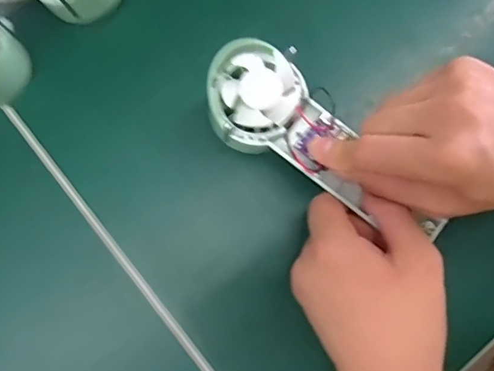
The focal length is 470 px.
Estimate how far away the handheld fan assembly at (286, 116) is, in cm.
30.1
